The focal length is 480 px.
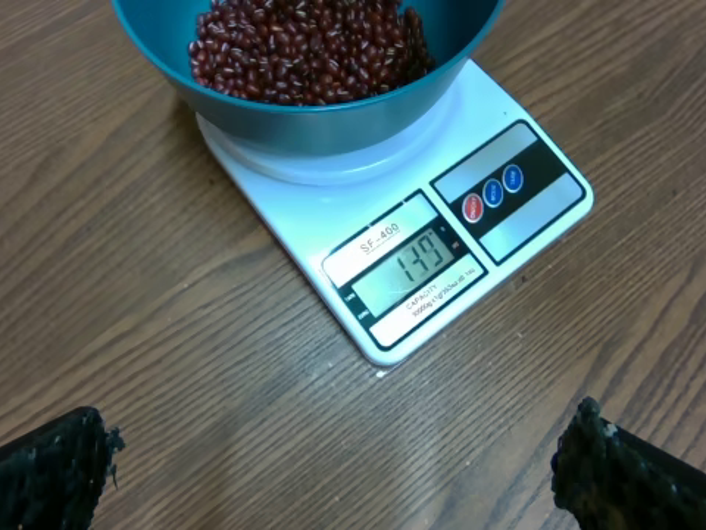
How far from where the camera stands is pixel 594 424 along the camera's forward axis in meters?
0.089

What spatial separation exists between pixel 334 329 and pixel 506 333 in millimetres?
88

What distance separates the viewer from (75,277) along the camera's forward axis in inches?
9.96

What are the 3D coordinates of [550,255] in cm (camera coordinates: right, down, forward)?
(10.7, -0.5, 26.1)

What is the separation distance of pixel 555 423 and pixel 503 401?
2.6 centimetres

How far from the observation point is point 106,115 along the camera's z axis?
287mm

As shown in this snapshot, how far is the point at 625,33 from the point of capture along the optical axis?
1.030 feet

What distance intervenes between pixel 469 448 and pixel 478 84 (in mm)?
194

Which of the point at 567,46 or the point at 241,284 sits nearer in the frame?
the point at 241,284

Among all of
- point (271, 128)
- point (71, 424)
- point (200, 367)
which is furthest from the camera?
point (200, 367)

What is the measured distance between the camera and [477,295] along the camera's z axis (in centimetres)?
23.9

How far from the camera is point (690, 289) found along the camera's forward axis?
256 mm

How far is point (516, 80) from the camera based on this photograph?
0.984 ft

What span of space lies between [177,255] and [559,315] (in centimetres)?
20.6

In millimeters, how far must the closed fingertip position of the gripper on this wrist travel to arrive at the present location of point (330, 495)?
145

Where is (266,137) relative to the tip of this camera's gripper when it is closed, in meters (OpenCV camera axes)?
(-0.033, -0.087, 0.103)

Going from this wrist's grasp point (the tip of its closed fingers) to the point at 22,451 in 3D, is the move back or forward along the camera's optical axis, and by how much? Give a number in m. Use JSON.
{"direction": "back", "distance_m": 0.023}

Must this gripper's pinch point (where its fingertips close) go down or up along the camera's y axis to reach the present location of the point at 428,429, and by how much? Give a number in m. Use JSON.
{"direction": "down", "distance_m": 0.045}

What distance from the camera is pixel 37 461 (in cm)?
7.4

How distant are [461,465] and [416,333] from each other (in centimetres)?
6.5

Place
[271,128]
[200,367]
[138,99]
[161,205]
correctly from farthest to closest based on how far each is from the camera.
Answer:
1. [138,99]
2. [161,205]
3. [200,367]
4. [271,128]

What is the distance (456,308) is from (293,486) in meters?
0.114

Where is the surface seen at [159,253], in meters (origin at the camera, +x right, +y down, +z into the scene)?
(-0.106, -0.006, 0.258)

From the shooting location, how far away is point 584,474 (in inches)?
3.63

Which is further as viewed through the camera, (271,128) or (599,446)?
(271,128)

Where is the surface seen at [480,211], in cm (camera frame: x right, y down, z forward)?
(6.6, -2.8, 24.9)

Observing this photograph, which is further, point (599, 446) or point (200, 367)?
point (200, 367)
